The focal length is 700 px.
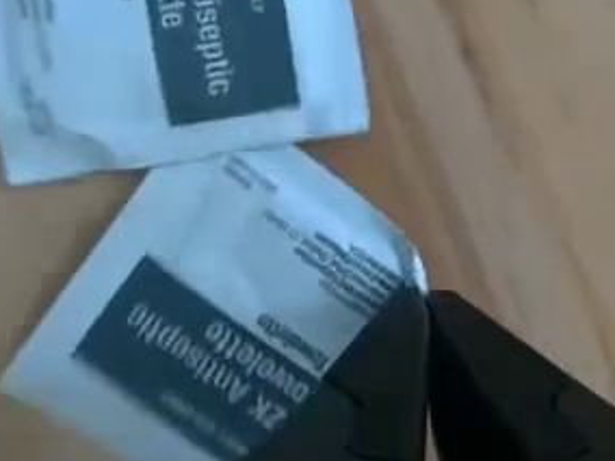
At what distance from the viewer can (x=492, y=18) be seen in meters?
0.109

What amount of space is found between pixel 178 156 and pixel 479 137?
0.048 metres

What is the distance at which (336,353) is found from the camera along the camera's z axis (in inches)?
4.51

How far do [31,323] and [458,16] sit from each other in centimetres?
8.4

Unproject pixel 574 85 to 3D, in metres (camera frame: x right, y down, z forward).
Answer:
(0.044, -0.024, 0.110)

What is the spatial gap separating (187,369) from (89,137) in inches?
1.56

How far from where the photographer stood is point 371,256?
4.43 inches

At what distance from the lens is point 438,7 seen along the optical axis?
4.29 inches

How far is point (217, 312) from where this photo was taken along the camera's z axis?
114 millimetres

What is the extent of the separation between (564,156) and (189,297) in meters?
0.065

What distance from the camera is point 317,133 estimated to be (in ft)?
0.364

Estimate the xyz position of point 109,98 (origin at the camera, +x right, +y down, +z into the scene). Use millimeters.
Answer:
(-30, -21, 111)

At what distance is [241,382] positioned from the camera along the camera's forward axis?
0.378 feet

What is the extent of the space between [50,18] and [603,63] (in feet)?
0.288

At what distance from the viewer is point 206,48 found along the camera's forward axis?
0.360 ft

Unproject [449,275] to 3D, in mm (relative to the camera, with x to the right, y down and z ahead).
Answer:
(23, 7, 114)

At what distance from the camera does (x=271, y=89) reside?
0.110 m

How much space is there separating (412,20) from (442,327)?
5.0 centimetres
